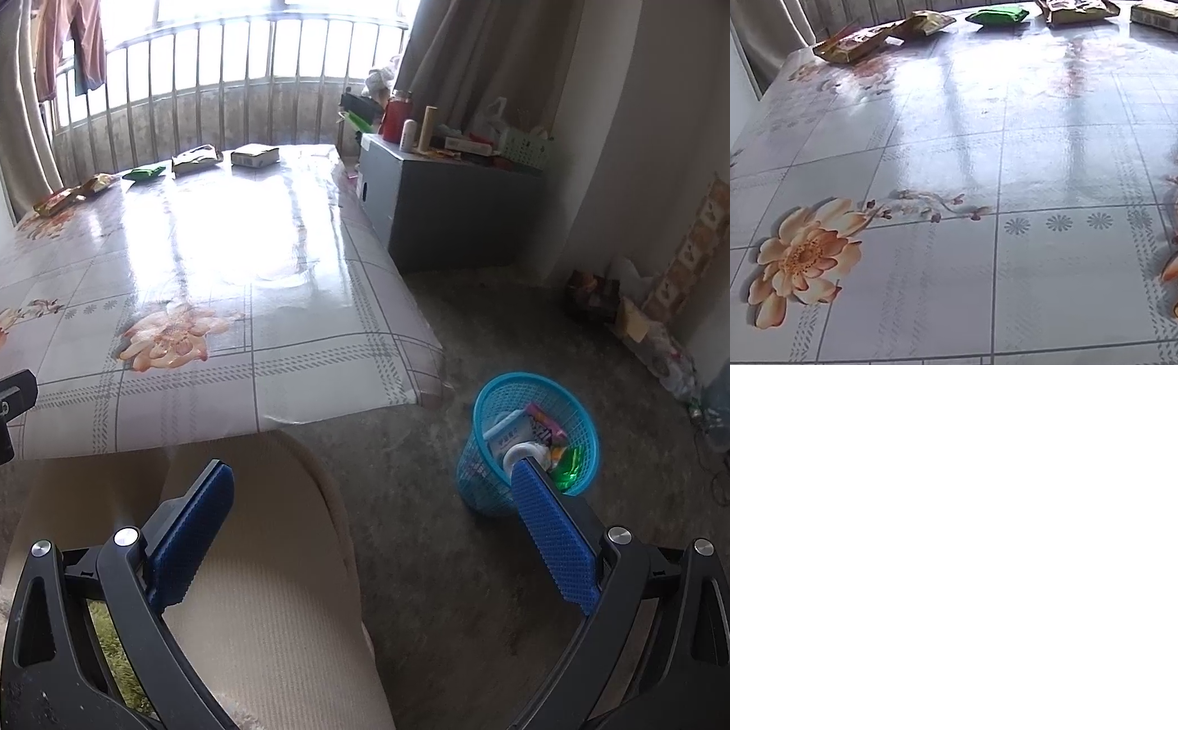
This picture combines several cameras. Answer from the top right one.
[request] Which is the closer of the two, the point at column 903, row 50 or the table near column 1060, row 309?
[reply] The table near column 1060, row 309 is in front.
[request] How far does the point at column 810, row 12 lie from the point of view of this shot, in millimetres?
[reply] I'd say 2208 mm.
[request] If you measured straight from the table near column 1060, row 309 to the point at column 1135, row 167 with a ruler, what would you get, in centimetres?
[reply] Roughly 12.8 cm.
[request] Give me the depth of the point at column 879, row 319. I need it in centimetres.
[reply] It's 22.2 cm away.
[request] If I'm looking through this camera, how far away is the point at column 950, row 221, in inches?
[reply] Looks like 10.6 in.
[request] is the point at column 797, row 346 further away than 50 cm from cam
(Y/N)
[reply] N
